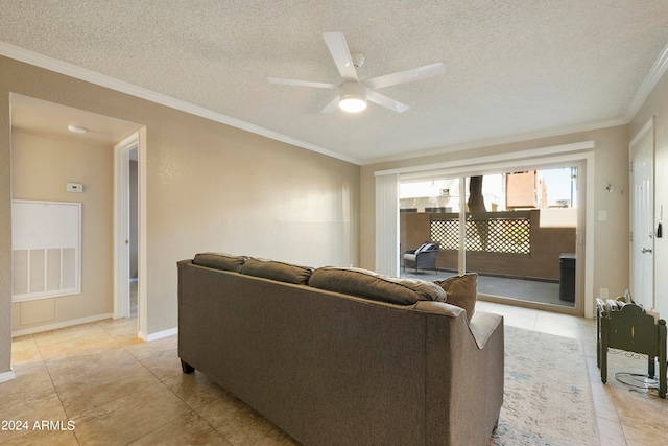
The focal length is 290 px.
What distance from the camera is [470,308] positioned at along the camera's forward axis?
1305mm

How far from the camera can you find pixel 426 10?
169 centimetres

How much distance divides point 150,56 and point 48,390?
8.00 feet

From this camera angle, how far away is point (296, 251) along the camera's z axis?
4.33 meters

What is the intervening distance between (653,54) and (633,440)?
8.32 ft

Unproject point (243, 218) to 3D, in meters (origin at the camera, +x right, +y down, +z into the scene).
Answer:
(-1.12, -0.05, 3.61)

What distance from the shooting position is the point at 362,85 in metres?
2.11

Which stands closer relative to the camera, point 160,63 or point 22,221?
point 160,63

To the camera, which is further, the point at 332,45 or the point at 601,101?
the point at 601,101

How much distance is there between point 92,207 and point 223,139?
1725mm

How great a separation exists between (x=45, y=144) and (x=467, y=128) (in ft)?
15.8

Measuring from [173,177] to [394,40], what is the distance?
240 cm

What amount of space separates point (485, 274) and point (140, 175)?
4.94m

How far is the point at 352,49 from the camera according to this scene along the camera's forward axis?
2.07m

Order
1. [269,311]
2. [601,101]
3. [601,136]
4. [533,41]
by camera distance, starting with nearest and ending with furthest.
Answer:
[269,311] → [533,41] → [601,101] → [601,136]

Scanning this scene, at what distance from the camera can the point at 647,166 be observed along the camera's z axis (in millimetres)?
2600

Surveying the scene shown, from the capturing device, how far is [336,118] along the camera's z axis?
3.43 metres

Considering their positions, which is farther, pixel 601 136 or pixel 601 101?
pixel 601 136

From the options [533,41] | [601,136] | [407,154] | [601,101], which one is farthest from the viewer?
[407,154]

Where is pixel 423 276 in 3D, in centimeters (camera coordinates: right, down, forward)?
(163, 97, 529)

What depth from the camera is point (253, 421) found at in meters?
1.63

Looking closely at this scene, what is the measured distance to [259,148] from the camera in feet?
12.5

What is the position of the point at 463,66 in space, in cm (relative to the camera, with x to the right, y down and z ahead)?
(102, -123, 227)
